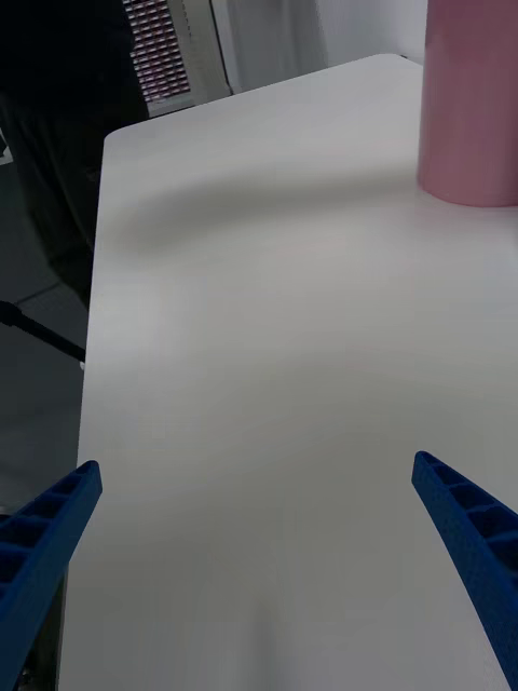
How far away does point (27, 606) sit from the point where this was shot? [centimetres] Leave out the unit.
10

Give a pixel on a pink bin, and its distance along the optical axis in centimetres.
(471, 103), 37 centimeters

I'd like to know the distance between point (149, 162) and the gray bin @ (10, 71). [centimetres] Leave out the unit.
not in frame

